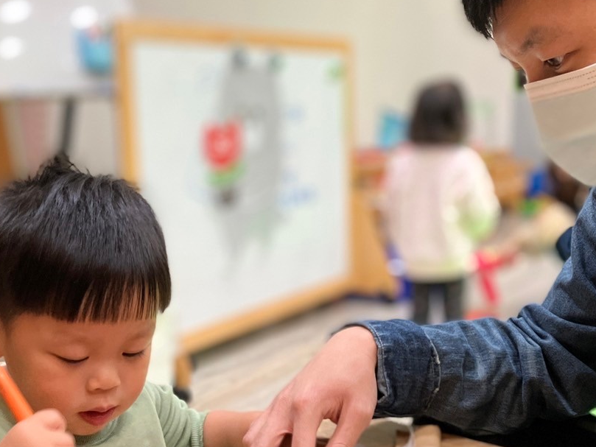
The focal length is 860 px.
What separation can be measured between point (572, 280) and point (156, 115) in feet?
7.13

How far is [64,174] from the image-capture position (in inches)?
33.9

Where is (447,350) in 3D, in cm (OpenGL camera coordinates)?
(16, -14, -92)

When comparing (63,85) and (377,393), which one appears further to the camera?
(63,85)

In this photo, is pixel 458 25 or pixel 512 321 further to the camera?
pixel 458 25

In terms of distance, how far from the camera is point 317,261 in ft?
13.0

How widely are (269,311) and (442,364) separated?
275 centimetres

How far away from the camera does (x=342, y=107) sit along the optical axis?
397cm

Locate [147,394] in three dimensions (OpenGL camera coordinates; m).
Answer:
(-0.17, -0.19, -0.94)

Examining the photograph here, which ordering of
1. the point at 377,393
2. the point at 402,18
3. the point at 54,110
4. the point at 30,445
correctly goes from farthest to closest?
1. the point at 402,18
2. the point at 54,110
3. the point at 377,393
4. the point at 30,445

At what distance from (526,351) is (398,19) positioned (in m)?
4.24

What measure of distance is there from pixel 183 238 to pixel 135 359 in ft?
7.74

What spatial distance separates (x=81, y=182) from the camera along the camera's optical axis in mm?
844

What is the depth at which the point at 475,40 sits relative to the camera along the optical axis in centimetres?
515

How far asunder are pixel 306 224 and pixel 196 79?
3.21ft

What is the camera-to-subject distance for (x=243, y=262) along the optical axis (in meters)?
3.47

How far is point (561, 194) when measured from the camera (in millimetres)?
3349

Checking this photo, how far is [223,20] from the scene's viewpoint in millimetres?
4723

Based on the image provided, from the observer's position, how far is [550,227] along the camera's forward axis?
3062 mm

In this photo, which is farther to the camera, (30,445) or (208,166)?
(208,166)

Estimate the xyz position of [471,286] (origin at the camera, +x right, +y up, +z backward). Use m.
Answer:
(0.84, -0.31, -4.11)

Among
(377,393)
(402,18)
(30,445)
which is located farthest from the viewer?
(402,18)

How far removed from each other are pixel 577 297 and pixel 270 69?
266 centimetres
